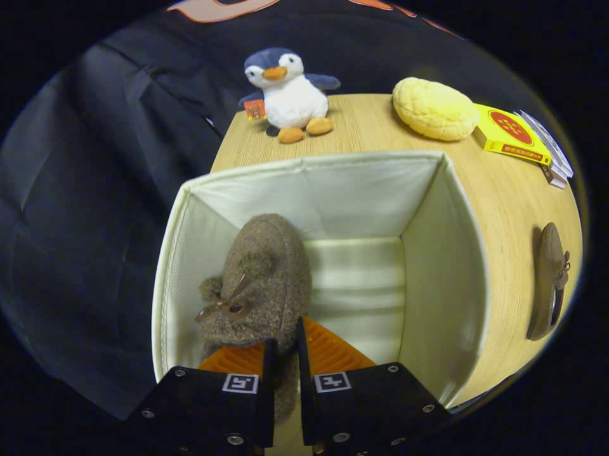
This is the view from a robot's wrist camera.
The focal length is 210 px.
Prompt: Which has the larger depth value, the open cream fabric box at (443, 253) or the round yellow bun-shaped cushion at (434, 109)?
Response: round yellow bun-shaped cushion

Prompt: Which sits further from the lens, the plush penguin at (289, 92) or the fuzzy brown shoe at (259, 278)?
Response: plush penguin

Prompt: Report the depth value at point (168, 320). In cm, please.
Response: 10.7

Prompt: Which of point (245, 180) and point (172, 185) is at the front, depth-wise?
Response: point (245, 180)

